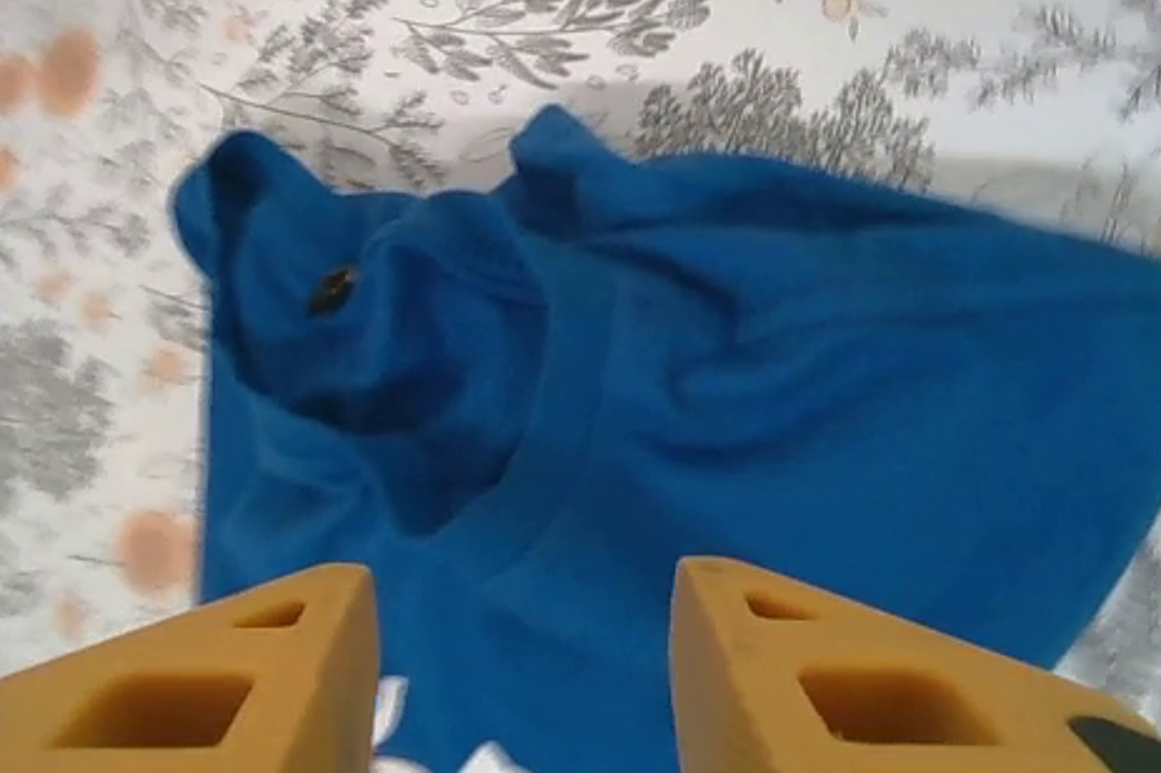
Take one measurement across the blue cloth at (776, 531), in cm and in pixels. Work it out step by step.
Actual size ~ 25.2 cm
Opposite edges: (209, 396), (1095, 608)
Size in the image = sqrt((1095 - 209)**2 + (608 - 396)**2) = 911 px
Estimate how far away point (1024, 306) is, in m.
0.214
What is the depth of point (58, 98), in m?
0.418
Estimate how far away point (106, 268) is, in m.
0.390
